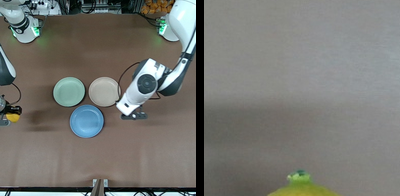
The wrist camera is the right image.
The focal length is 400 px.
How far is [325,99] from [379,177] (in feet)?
0.216

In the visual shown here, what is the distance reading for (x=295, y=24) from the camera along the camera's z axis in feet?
0.890

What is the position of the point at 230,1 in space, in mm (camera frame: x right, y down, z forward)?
(-46, -61, 274)

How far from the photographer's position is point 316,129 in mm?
272

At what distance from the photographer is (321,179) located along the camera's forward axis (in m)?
0.273

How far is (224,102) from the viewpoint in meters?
0.276

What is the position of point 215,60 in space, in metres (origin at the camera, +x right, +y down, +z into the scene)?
(-0.056, -0.024, 0.275)

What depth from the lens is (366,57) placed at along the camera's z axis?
269 millimetres

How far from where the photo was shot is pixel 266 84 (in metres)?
0.274

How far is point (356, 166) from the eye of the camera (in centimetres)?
27.1

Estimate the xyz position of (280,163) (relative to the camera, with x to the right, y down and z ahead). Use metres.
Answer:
(-0.014, 0.046, 0.275)

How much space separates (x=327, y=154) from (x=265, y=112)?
51mm

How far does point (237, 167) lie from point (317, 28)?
110 mm

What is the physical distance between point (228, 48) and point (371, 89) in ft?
0.324

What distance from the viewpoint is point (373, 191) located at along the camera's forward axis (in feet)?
0.889

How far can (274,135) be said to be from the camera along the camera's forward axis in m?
0.275
